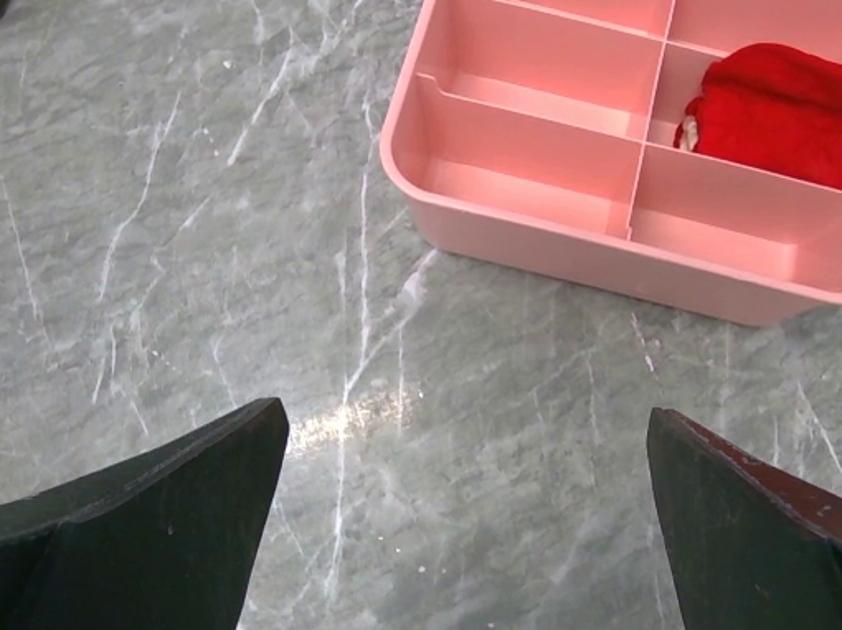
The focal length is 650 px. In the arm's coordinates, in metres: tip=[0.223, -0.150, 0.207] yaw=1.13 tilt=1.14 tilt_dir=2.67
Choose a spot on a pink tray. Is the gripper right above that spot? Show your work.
Pink tray: pixel (557, 58)
Going straight down, the gripper lands at: (452, 472)
Error right in the image ≈ 0.049 m
Error up in the image ≈ 0.222 m
Image right, in the arm's axes = (cos(yaw), sin(yaw)) = (cos(1.13), sin(1.13)) = (0.427, 0.904)
Image up, in the arm's axes = (-sin(yaw), cos(yaw)) = (-0.904, 0.427)
Move = error right · image right + error up · image up = 0.049 · (0.427, 0.904) + 0.222 · (-0.904, 0.427) = (-0.180, 0.139) m
Target = tip + move = (0.223, -0.150) + (-0.180, 0.139) = (0.043, -0.011) m
Distance to move = √((-0.180)² + 0.139²) = 0.227 m
Lined up (within 0.02 m)? 0.227 ≥ 0.02, so no
